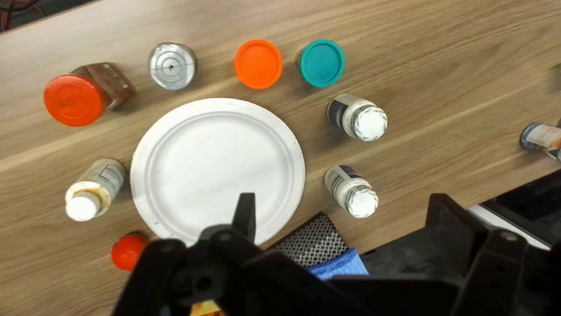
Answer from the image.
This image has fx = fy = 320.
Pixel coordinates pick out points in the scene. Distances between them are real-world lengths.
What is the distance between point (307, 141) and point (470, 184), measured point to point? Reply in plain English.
distance from point (307, 141) to point (470, 184) is roughly 0.285 m

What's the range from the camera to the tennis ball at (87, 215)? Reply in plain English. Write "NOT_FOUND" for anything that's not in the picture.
NOT_FOUND

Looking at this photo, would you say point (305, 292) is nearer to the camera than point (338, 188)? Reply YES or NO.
YES.

